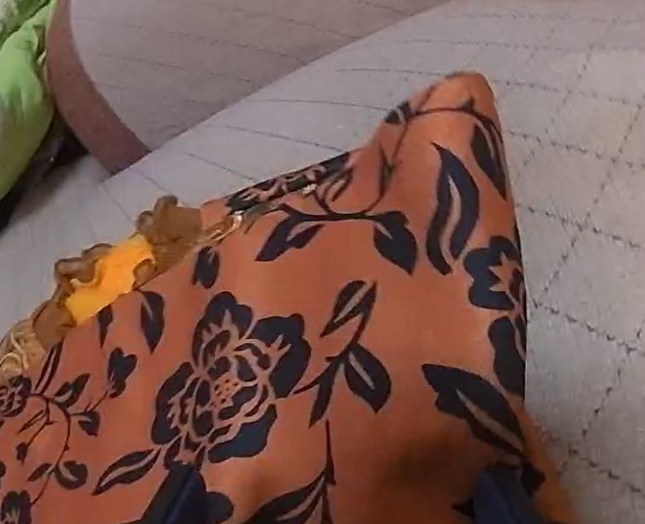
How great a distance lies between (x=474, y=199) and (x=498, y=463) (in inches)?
3.09

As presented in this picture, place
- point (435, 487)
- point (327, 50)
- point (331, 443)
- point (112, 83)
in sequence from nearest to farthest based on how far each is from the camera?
1. point (435, 487)
2. point (331, 443)
3. point (327, 50)
4. point (112, 83)

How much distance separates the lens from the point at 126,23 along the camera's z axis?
0.443 m

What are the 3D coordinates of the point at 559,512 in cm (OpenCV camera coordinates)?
(5.3, 5.5, 10.0)

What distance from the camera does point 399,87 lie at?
29.5cm

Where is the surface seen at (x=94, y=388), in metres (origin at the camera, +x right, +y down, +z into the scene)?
(-0.111, 0.059, 0.235)

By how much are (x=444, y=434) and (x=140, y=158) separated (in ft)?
1.594

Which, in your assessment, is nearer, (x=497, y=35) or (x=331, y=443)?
(x=331, y=443)

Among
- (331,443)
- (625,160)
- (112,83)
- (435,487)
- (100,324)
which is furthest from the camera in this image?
(112,83)

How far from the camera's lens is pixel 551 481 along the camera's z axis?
10.5 centimetres

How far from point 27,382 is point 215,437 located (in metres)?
0.178

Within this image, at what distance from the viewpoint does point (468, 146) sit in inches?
6.47

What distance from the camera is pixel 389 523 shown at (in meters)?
0.111

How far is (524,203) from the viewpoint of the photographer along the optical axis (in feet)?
0.612

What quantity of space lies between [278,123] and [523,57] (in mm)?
171

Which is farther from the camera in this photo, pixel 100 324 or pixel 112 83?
pixel 112 83

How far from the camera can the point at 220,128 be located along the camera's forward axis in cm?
42.1

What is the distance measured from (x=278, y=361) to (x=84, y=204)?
16.56 inches

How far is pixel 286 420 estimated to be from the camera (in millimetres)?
160

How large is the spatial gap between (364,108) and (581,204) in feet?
0.525

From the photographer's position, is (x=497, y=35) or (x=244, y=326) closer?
(x=244, y=326)

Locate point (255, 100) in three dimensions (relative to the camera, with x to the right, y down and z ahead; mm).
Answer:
(-55, -134, 421)

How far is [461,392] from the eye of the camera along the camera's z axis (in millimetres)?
119
